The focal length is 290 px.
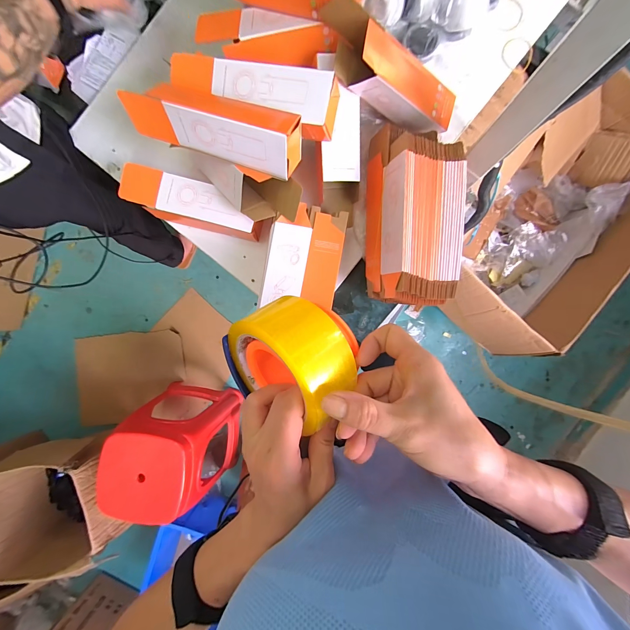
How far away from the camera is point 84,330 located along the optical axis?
1.35m

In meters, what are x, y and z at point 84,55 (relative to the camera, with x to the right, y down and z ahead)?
(-0.457, -0.514, 0.570)

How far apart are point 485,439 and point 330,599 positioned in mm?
123

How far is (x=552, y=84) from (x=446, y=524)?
0.41m

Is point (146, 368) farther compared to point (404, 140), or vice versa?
point (146, 368)

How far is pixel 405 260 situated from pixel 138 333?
1.30 m

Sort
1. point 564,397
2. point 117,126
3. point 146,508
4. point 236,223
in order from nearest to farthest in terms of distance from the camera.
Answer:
point 236,223
point 117,126
point 146,508
point 564,397

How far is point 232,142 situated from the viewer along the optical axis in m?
0.39

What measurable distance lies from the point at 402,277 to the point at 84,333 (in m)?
1.54

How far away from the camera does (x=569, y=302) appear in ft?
3.05

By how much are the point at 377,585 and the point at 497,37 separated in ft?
2.64

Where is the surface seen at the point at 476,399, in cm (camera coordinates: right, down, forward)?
(69.4, 36.2, 123.8)

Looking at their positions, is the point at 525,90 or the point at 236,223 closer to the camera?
the point at 525,90

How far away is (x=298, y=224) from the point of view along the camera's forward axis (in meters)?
0.47

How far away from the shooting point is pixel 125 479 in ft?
2.90

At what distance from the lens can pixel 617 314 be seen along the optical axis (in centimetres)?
123.1

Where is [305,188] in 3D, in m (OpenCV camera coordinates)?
(-0.018, -0.240, 0.544)

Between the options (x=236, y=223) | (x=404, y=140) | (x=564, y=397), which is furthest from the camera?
(x=564, y=397)

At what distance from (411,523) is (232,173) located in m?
0.46

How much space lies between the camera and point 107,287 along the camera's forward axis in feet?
4.28

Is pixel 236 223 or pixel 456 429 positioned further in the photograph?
pixel 236 223

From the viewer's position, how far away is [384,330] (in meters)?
0.23

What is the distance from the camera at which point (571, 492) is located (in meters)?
0.19
